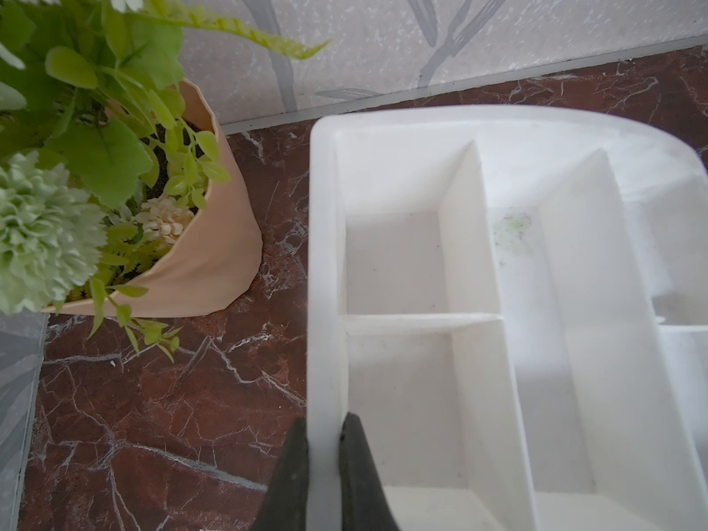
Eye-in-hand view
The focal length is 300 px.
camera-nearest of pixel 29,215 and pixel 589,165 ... pixel 29,215
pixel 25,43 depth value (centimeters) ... 9.6
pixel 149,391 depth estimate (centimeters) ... 33.4
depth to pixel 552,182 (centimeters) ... 16.3
